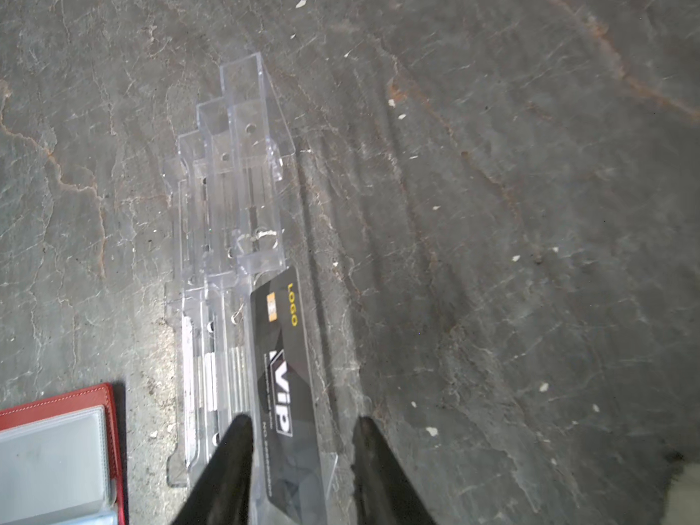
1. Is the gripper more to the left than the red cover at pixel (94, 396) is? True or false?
false
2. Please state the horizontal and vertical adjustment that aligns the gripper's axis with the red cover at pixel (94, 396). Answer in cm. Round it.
15 cm left, then 11 cm down.
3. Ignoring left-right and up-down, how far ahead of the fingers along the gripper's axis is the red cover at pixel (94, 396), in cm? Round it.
11 cm forward.
